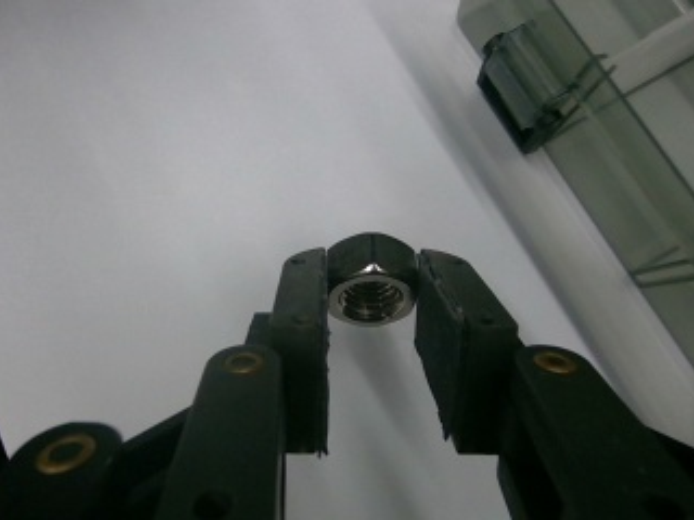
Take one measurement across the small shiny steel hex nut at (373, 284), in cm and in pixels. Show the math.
Physical span ≈ 1.9 cm
Edge pixels: (373, 235), (373, 326)
Span in the image = 326 - 235 = 91 px
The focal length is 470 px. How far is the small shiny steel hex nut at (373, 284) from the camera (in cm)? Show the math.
Distance = focal length * physical span / span in the image = 470 * 1.9 / 91 = 9.8 cm
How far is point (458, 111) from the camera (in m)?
0.146
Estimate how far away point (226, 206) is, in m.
0.146
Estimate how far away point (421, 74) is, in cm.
14.9
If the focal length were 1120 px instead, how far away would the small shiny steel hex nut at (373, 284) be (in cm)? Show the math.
Distance = focal length * physical span / span in the image = 1120 * 1.9 / 91 = 23.4 cm
